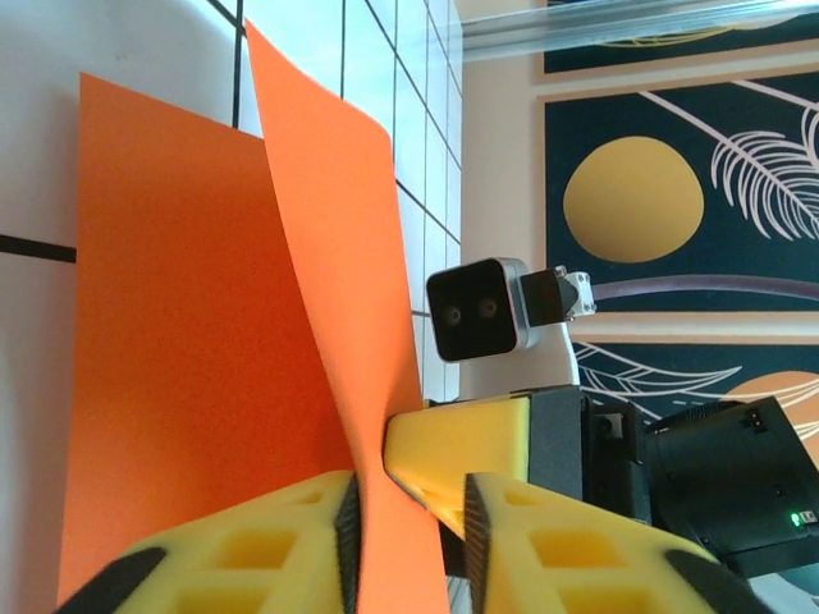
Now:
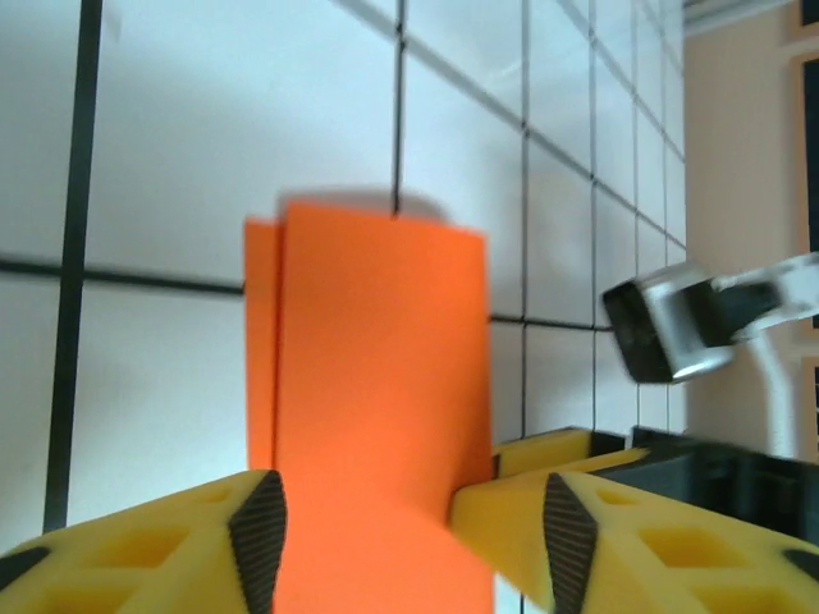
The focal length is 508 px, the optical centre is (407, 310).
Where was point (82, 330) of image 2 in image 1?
out of view
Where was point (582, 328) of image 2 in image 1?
hidden
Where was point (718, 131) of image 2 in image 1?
[486, 147]
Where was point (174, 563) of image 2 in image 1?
on the gripper
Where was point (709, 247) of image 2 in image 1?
[477, 244]
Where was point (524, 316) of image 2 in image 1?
hidden
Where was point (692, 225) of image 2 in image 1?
[465, 225]
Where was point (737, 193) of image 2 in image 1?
[498, 201]
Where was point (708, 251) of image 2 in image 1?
[476, 248]
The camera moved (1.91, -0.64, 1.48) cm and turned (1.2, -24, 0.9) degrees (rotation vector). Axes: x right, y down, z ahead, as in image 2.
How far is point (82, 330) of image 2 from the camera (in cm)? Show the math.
Same point in image 1: out of view, so can't triangulate
Estimated depth ≈ 10.4 cm
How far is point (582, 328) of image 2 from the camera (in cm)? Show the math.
Same point in image 1: hidden, so can't triangulate
Estimated depth ≈ 31.6 cm
